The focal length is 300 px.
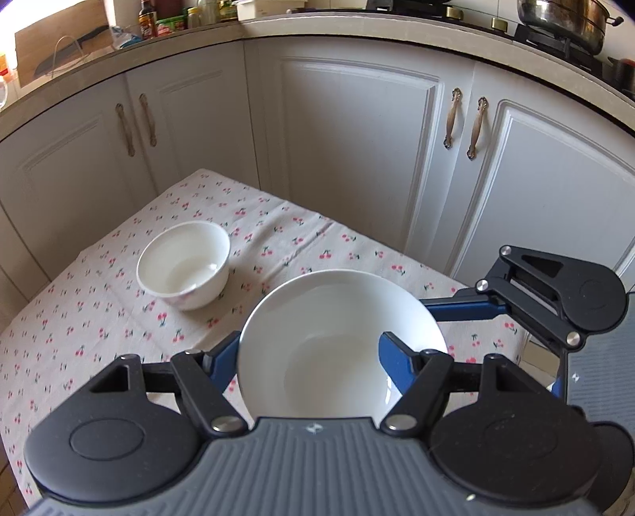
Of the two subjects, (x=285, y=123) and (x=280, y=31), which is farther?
(x=285, y=123)

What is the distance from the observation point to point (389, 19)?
403 millimetres

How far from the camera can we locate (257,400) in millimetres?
129

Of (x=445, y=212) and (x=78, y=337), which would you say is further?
(x=445, y=212)

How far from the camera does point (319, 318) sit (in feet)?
0.56

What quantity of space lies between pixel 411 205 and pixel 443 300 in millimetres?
635

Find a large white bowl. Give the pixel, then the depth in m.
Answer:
(338,349), 0.170 m

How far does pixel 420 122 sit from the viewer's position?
0.57m

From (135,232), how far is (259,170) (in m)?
0.67

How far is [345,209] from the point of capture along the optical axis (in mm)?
895

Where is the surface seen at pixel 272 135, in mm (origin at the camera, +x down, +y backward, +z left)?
(-414, -865, 133)

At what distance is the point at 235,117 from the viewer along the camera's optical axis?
80.5cm

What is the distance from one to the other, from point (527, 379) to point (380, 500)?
6.3cm

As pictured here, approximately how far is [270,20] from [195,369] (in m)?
0.77

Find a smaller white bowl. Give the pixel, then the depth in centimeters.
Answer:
(185,264), 34.3 centimeters

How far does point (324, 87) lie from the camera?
25.63 inches

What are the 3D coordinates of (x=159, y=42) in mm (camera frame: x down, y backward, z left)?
(-494, -442, 341)

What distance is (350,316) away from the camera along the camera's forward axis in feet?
0.57

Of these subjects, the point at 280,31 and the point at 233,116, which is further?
the point at 233,116
